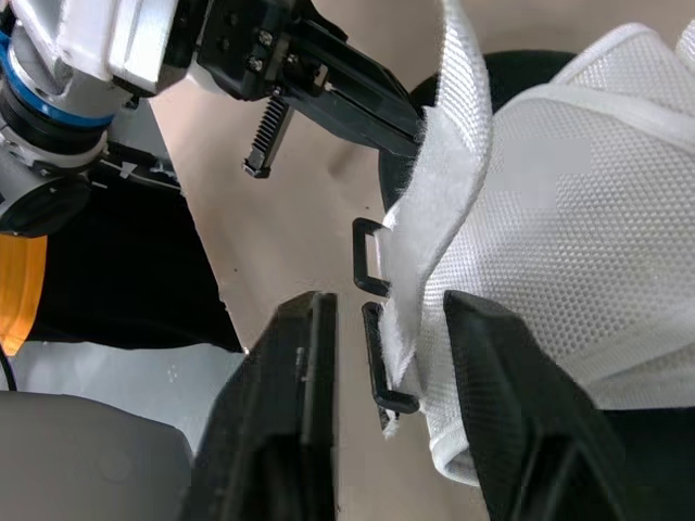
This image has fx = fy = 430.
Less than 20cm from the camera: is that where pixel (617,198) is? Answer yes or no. Yes.
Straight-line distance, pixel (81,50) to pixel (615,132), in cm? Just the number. 15.1
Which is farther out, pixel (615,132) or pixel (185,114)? pixel (185,114)
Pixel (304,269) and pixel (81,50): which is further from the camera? pixel (304,269)
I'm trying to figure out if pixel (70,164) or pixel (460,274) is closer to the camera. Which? pixel (460,274)
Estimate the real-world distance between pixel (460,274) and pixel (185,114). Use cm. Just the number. 32.0
